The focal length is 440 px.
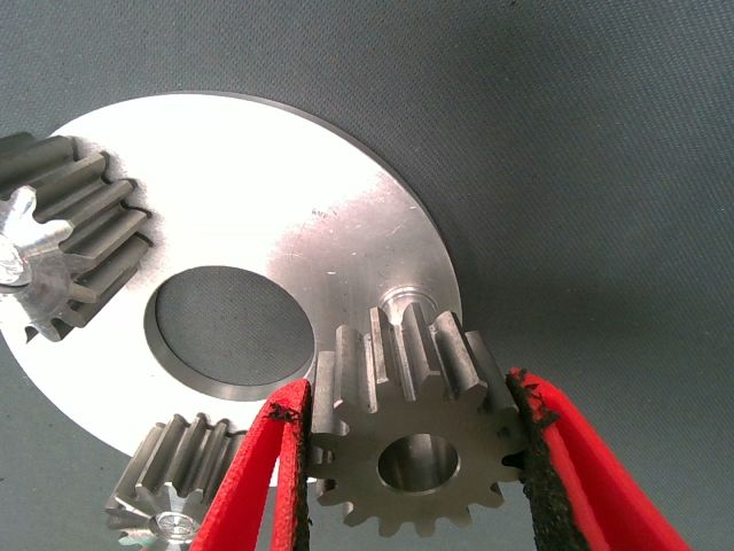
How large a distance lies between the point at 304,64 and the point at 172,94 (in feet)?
0.104

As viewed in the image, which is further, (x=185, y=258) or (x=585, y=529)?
(x=185, y=258)

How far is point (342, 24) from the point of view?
0.100 m

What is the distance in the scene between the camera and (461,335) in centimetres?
8.8

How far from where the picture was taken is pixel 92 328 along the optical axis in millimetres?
131

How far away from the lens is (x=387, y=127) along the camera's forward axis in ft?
0.361

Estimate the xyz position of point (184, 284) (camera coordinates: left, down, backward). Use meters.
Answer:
(0.056, 0.004, -0.130)

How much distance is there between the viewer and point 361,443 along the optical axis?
8.0 cm

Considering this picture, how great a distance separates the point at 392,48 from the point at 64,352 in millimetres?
131

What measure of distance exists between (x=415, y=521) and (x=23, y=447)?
0.525ft

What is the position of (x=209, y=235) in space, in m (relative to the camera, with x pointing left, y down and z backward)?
(0.044, -0.009, -0.116)

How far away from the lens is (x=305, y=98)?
4.19 inches

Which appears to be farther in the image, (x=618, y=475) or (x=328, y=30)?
(x=328, y=30)

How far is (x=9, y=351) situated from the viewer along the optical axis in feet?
0.465

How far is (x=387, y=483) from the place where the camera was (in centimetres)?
8.5

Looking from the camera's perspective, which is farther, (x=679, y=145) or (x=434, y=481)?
(x=679, y=145)

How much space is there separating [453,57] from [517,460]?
0.293 ft

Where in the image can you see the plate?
[399,303]
